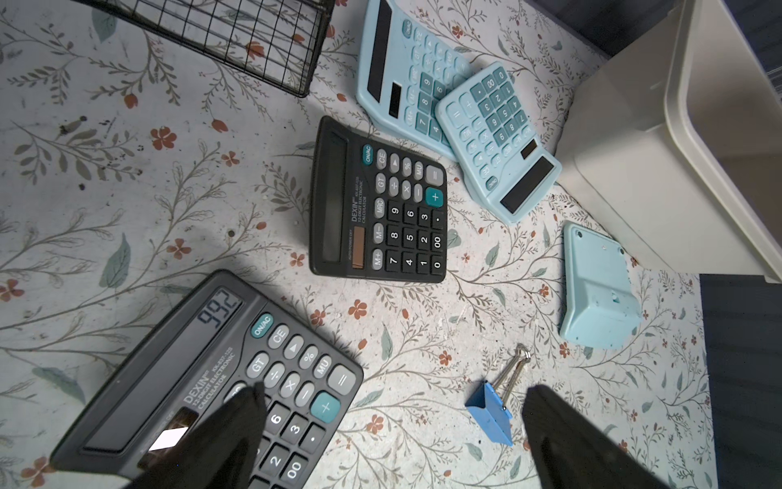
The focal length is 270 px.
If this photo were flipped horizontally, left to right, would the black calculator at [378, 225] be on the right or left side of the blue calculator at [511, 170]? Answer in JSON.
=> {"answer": "right"}
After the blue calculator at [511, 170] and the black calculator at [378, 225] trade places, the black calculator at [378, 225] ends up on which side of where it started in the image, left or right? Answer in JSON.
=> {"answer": "right"}
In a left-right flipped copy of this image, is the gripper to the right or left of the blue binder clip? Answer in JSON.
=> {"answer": "right"}
